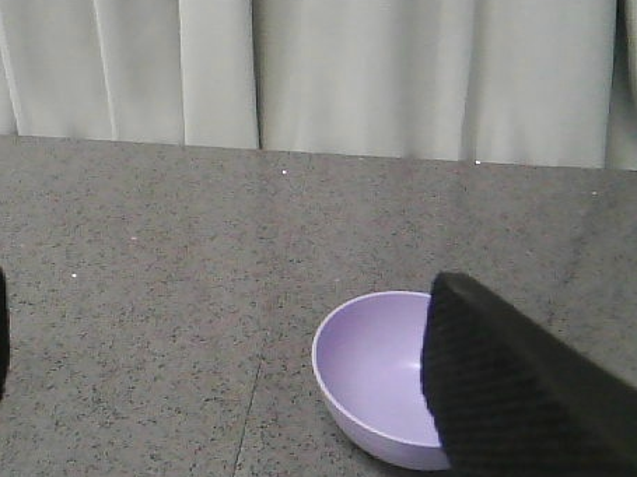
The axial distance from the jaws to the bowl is 32 cm.
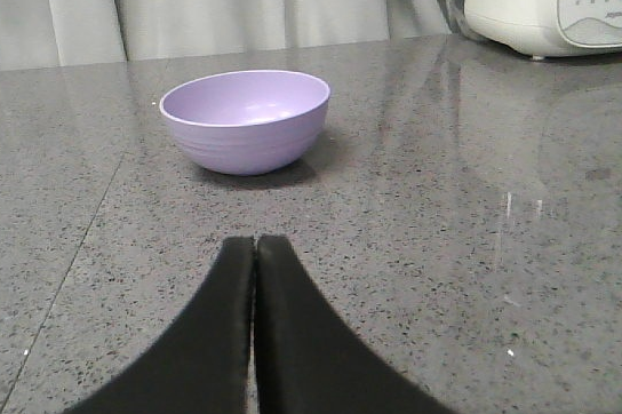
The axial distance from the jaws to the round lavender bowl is 37 cm.
